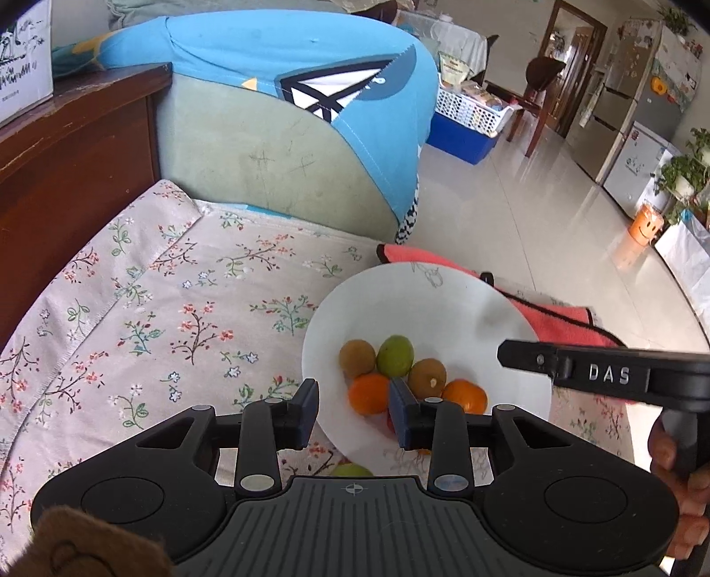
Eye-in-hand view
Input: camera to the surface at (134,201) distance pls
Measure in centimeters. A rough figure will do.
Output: 30 cm
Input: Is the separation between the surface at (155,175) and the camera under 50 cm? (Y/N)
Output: Y
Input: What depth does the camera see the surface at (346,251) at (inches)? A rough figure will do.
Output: 14 in
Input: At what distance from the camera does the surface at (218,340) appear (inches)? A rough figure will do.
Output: 10 in
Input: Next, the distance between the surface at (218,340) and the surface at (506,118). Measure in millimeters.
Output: 1749 mm
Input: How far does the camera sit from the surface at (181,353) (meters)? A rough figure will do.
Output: 0.23 m
